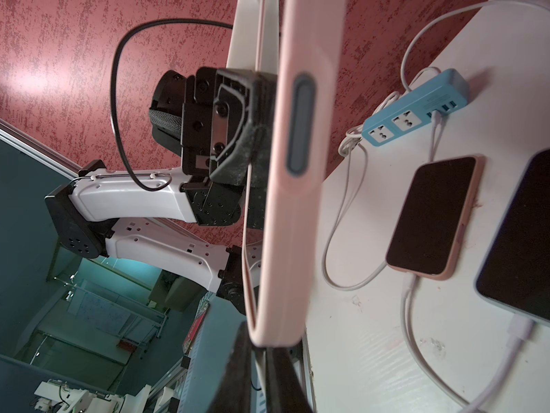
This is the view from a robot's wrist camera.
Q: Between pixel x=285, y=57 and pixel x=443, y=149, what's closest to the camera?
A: pixel x=285, y=57
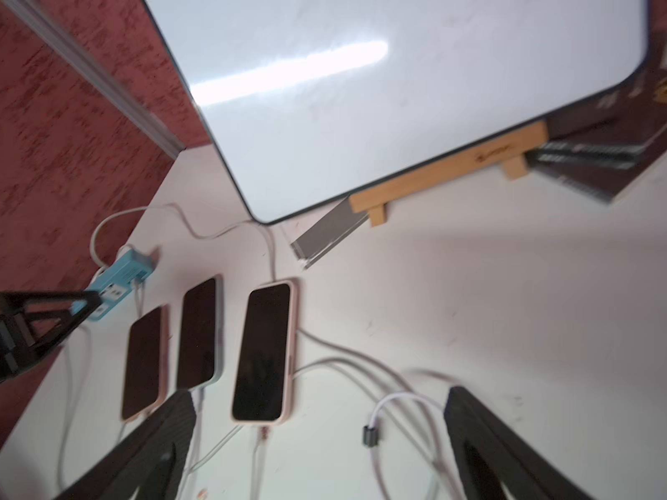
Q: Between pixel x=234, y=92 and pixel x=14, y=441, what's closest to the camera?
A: pixel x=234, y=92
